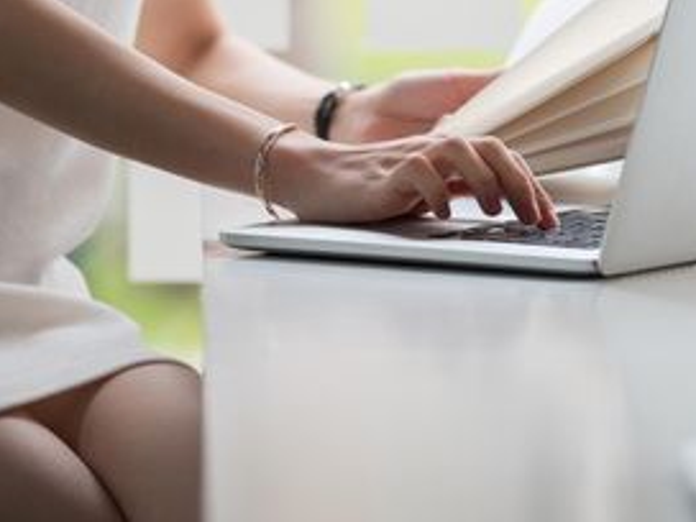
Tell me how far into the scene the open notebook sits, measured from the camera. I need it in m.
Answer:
About 1.79 m
